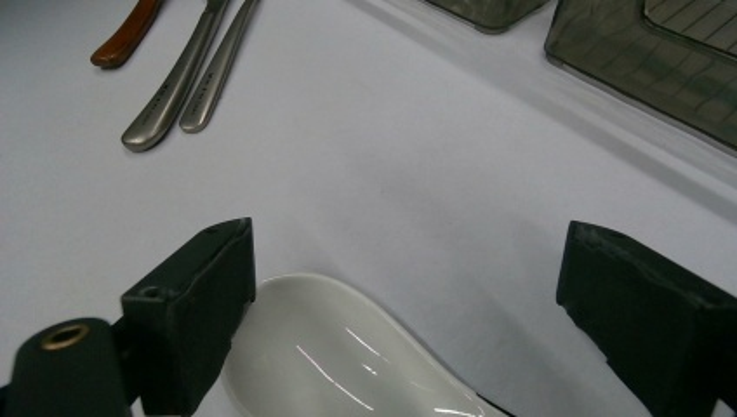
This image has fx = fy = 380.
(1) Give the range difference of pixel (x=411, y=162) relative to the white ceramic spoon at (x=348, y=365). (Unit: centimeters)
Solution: About 6.3 centimetres
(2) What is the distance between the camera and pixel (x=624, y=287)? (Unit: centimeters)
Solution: About 7.1 centimetres
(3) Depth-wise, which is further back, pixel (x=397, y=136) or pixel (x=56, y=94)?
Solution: Pixel (x=56, y=94)
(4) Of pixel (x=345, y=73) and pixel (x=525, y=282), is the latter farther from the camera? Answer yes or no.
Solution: No
